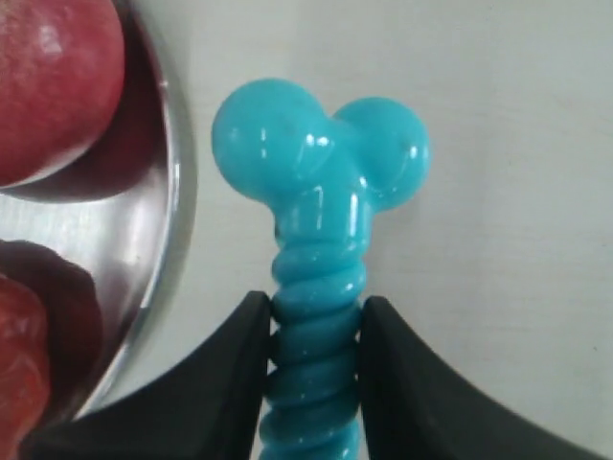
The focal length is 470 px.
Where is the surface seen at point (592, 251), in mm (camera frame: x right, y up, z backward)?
(121, -17, -201)

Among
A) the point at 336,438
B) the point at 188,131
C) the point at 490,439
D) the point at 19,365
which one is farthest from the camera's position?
the point at 188,131

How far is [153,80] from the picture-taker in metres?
0.170

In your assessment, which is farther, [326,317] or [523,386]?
[523,386]

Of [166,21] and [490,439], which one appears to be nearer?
[490,439]

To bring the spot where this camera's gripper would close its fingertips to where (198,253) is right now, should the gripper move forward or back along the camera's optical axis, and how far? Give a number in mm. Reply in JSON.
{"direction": "forward", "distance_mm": 61}

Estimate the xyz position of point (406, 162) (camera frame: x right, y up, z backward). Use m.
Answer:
(0.024, 0.011, -0.112)

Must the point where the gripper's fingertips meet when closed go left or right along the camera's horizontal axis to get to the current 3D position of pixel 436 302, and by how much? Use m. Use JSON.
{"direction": "right", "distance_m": 0.051}

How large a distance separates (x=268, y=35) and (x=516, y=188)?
0.395ft

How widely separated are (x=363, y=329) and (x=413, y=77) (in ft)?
0.413

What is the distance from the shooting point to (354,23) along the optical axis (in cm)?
19.7

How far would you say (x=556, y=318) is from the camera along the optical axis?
19.7cm

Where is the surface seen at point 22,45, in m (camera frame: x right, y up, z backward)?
(-0.067, 0.039, -0.114)

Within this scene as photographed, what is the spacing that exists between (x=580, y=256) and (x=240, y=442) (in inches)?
6.93

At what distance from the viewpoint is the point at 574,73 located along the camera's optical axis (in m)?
0.207

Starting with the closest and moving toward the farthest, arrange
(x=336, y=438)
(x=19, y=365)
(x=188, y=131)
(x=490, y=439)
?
(x=490, y=439) → (x=336, y=438) → (x=19, y=365) → (x=188, y=131)

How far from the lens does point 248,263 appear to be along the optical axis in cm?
18.3

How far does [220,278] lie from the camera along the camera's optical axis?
18.1 centimetres

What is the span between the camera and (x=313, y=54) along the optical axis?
194 mm

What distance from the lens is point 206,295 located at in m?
0.180

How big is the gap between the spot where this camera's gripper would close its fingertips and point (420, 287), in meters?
0.083

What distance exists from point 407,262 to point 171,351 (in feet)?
0.319

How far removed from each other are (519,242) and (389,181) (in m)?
0.111

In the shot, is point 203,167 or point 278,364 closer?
point 278,364

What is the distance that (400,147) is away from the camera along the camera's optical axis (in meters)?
0.112

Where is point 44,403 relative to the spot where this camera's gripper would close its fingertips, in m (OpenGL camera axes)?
(-0.076, -0.021, -0.016)

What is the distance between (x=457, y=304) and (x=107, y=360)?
0.437 feet
